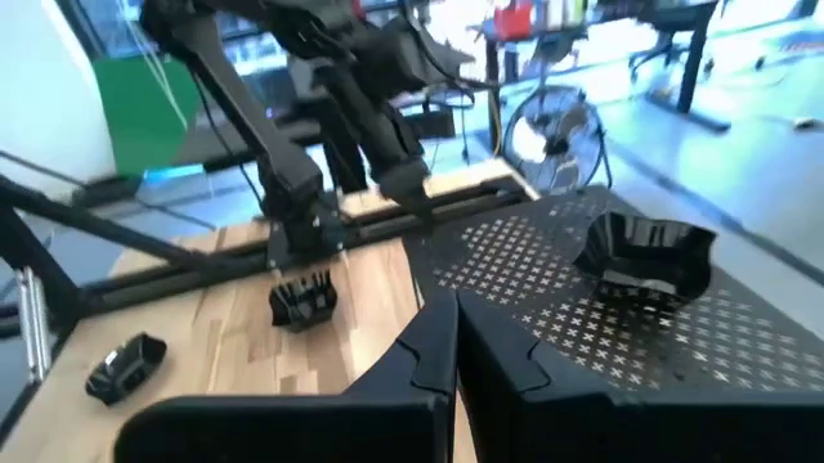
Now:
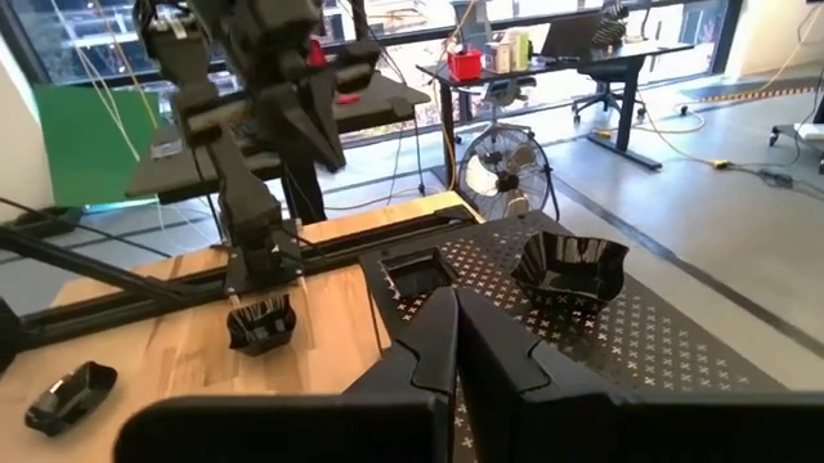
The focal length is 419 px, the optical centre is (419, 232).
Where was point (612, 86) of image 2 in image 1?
[676, 38]
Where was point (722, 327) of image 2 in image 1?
[795, 305]
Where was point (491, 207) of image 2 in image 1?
[538, 173]
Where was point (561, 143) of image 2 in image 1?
[617, 103]
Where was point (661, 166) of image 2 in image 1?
[729, 127]
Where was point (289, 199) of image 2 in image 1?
[330, 166]
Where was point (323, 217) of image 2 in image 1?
[364, 185]
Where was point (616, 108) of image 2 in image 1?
[679, 63]
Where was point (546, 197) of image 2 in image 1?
[598, 162]
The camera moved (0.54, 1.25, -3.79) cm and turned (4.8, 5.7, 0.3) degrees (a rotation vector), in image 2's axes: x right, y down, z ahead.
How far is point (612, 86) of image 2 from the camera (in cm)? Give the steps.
Match in image 1: (676, 38)
Lens distortion: small
Without the rotation = (676, 38) rotated by (-4.8, -5.7, -0.3) degrees = (614, 87)
Disparity in x = 614 − 612 = 2 px, too small to triangulate
Estimated depth ≈ 382.6 cm
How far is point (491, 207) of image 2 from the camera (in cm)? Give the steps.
Match in image 1: (538, 173)
Lens distortion: small
Without the rotation = (538, 173) rotated by (-4.8, -5.7, -0.3) degrees = (493, 209)
Disparity in x = 493 − 491 = 2 px, too small to triangulate
Estimated depth ≈ 223.0 cm
